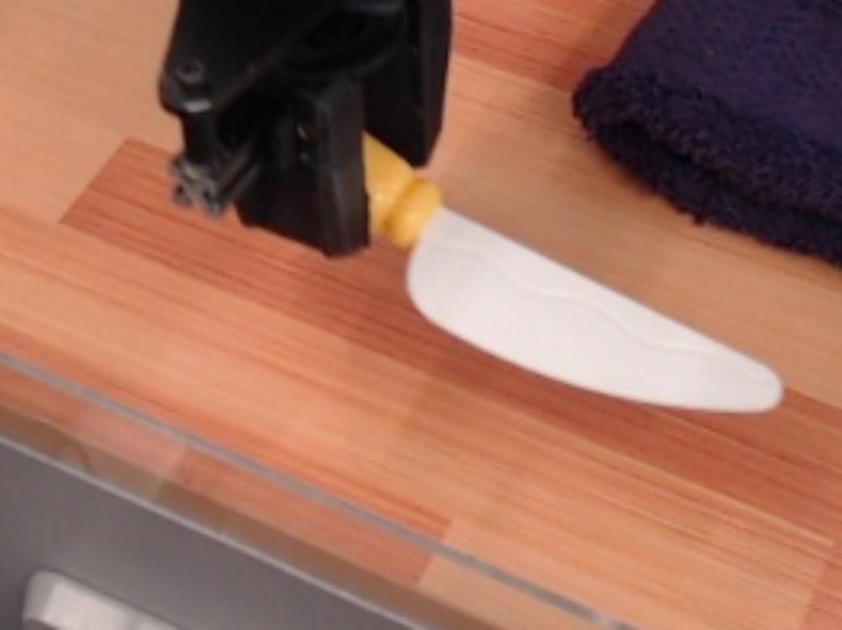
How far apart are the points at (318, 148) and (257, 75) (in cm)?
1.8
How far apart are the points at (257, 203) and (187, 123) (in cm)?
5.8
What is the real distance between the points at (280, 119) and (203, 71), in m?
0.028
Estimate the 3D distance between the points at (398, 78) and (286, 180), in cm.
3.4
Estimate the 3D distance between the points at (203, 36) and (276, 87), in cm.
1.9
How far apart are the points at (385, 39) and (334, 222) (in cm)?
4.4
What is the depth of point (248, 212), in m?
0.397
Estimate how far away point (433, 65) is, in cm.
40.2
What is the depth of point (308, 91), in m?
0.357
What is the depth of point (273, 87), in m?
0.358
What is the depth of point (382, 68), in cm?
40.6
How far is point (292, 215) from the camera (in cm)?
39.5
